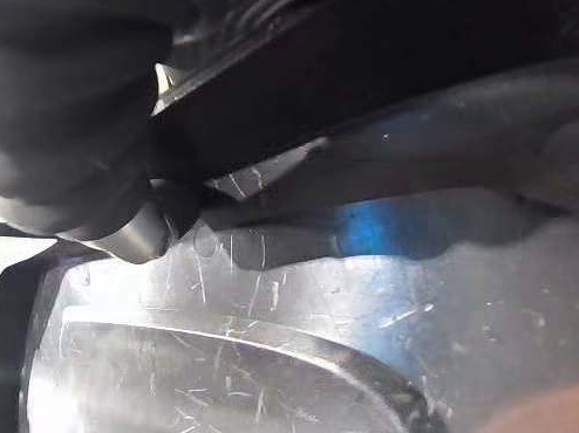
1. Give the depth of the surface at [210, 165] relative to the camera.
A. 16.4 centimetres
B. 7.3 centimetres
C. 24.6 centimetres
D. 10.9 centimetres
D.
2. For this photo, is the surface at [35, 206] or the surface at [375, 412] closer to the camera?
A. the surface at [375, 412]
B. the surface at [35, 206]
B.
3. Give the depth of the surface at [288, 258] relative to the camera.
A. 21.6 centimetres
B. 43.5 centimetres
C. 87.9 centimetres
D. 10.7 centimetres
D.
